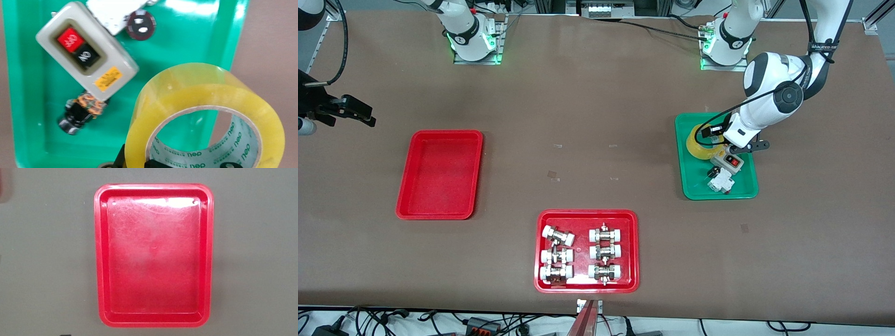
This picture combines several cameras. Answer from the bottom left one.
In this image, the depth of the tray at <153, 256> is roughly 559 millimetres.
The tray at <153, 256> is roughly 265 millimetres across.
